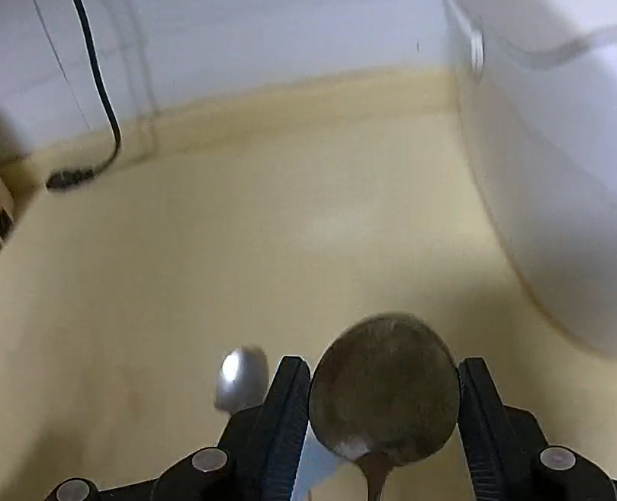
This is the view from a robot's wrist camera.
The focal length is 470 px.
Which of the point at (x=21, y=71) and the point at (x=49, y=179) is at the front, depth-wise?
the point at (x=21, y=71)
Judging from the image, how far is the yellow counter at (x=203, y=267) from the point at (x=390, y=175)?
17.0 centimeters
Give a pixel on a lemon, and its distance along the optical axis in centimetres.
not visible
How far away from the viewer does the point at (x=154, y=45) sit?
41.9 centimeters
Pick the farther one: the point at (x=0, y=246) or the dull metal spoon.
the point at (x=0, y=246)
